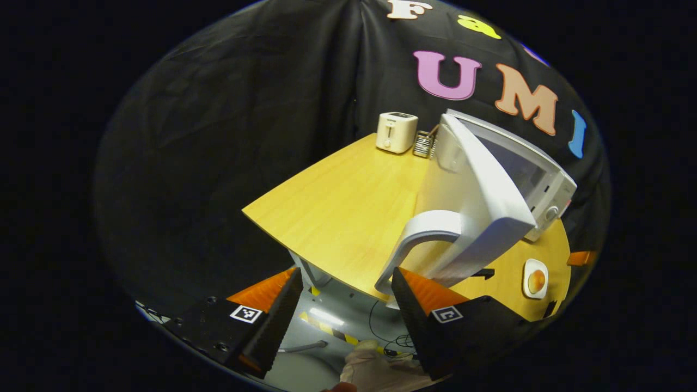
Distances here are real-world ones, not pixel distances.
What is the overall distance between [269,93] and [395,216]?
56.7 cm

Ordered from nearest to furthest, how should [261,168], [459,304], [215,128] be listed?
[459,304], [215,128], [261,168]

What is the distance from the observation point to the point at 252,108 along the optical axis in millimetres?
408

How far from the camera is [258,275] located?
2.429 ft

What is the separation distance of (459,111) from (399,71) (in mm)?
371

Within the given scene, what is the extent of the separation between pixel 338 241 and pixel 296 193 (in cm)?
18.2

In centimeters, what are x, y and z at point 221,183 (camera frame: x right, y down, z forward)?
(-39.5, -5.8, 43.8)

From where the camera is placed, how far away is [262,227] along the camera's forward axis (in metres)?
0.32

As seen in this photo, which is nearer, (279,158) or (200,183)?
(200,183)

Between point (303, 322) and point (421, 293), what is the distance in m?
0.99

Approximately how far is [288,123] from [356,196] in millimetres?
401

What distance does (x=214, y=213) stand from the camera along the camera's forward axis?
17.77 inches

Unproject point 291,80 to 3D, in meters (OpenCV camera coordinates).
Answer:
(-0.200, -0.477, 0.452)

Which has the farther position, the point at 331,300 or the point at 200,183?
the point at 331,300

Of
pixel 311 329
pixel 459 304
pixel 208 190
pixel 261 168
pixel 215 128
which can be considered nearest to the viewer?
pixel 459 304

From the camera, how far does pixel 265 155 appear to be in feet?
1.75

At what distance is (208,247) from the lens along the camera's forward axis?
46.3 cm

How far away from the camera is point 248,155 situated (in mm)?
480

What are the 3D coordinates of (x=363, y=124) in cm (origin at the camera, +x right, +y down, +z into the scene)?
(8.3, -47.0, 88.2)

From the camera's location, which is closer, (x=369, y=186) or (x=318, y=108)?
(x=369, y=186)

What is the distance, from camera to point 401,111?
0.75m

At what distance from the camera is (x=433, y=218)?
0.11 m

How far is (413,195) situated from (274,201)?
1.154ft
